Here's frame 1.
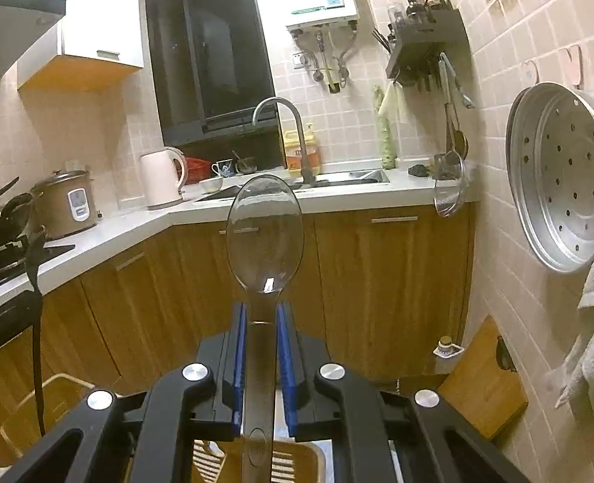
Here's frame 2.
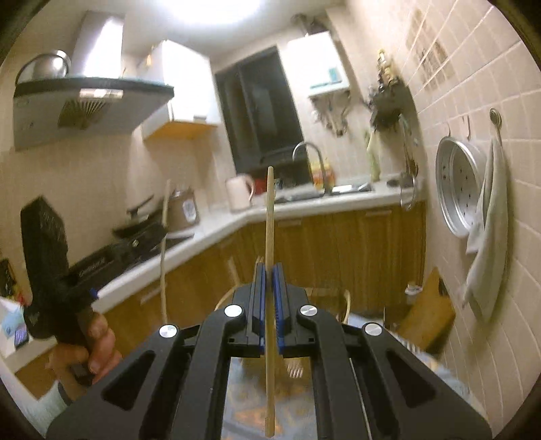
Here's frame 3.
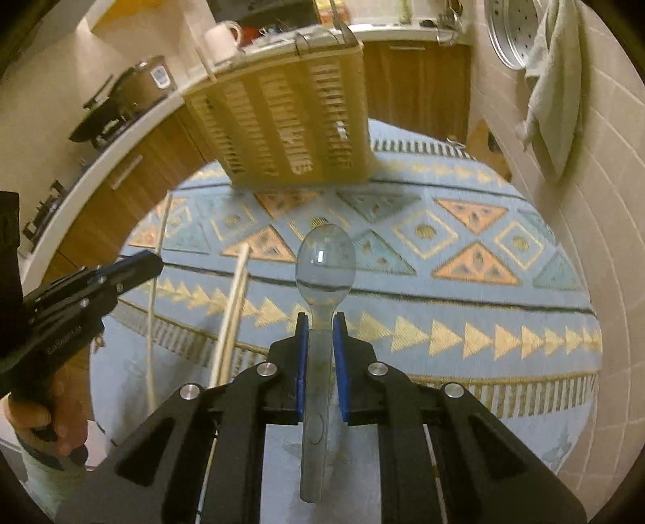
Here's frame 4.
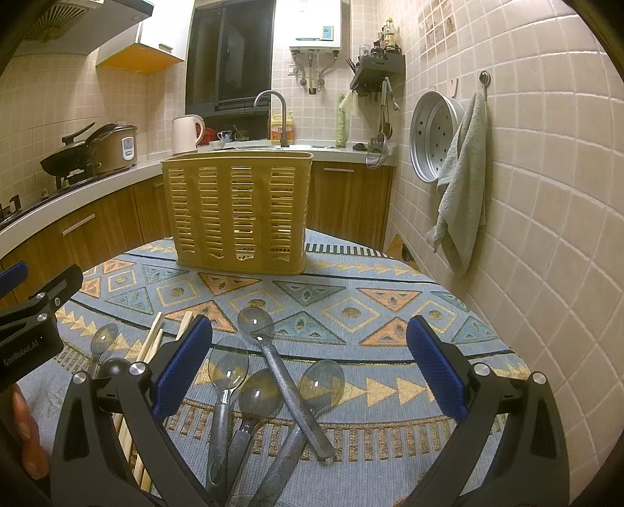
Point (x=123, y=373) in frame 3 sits 19 centimeters from the camera.
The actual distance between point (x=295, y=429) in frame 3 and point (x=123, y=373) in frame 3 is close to 21 centimeters.
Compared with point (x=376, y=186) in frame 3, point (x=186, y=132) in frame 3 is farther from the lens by 45 centimeters.
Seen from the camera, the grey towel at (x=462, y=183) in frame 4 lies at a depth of 40 centimeters.
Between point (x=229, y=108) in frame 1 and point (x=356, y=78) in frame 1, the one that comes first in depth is point (x=356, y=78) in frame 1.
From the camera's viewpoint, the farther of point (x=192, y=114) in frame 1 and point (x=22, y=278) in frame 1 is point (x=192, y=114) in frame 1.
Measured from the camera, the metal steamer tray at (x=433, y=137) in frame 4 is 61 centimeters away.
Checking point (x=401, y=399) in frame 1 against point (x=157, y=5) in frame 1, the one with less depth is point (x=401, y=399) in frame 1.
